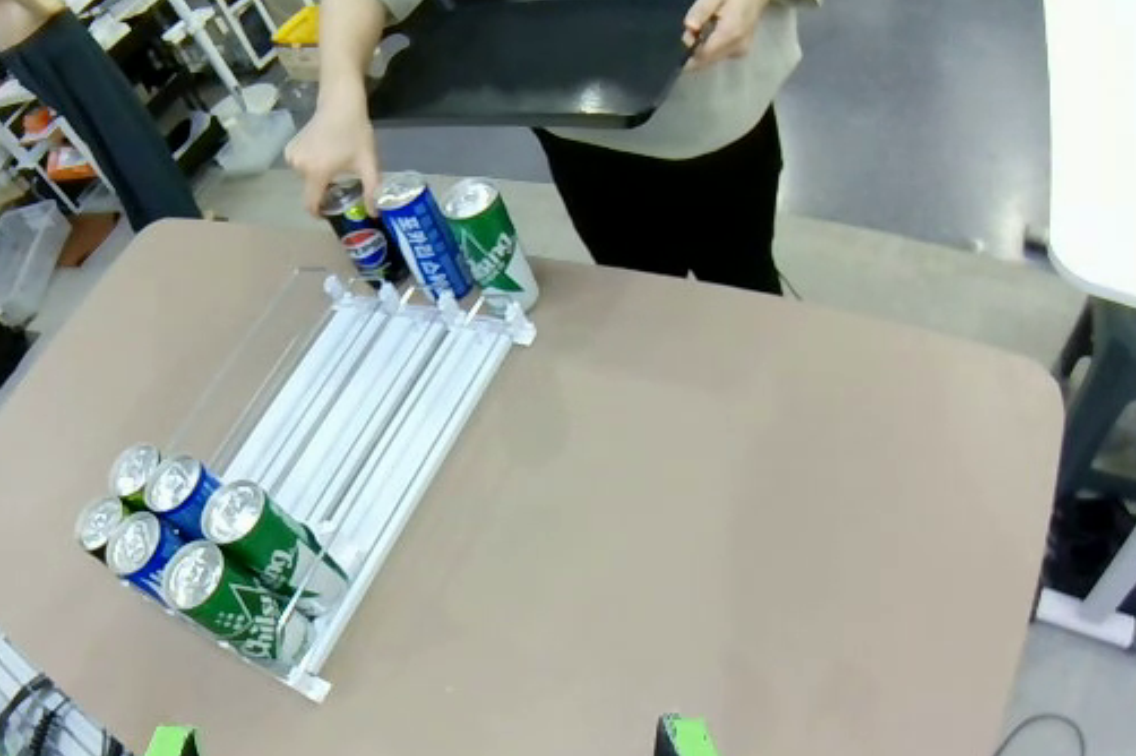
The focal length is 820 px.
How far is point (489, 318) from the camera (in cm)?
75.9
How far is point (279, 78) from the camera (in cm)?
332.7
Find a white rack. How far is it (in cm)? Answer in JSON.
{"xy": [347, 435], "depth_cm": 75.4}
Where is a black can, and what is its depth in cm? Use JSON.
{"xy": [363, 234], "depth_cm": 78.4}
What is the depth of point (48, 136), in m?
3.04
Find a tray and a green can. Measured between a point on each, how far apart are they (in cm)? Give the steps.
Tray: at (548, 50), depth ~ 69.7 cm
Green can: at (474, 204), depth ~ 66.8 cm
Difference in the image plane ~ 18.5 cm
Depth difference = 69.7 - 66.8 = 2.9 cm
Total distance = sqrt(difference in the image plane**2 + depth difference**2) = sqrt(18.5**2 + 2.9**2) = 18.7 cm
